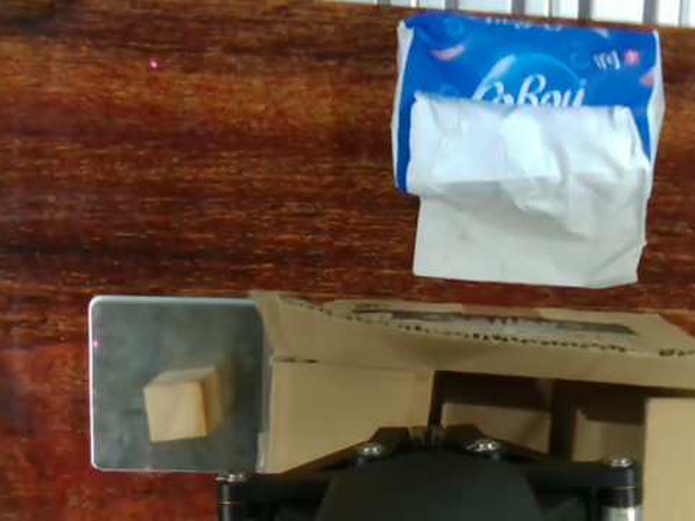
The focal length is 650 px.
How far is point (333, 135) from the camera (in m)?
0.398
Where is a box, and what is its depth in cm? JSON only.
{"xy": [647, 405], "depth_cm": 26.7}
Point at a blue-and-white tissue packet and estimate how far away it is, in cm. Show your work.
Pixel: (532, 102)
Edges: (392, 142), (652, 159)
Apparent span = sqrt((652 - 392)^2 + (159 - 142)^2) = 261 px
Real span ≈ 14.1 cm
Depth = focal length * real span / apparent span = 650 * 14.1 / 261 = 35.1 cm
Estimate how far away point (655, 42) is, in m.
0.355
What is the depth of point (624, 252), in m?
0.391
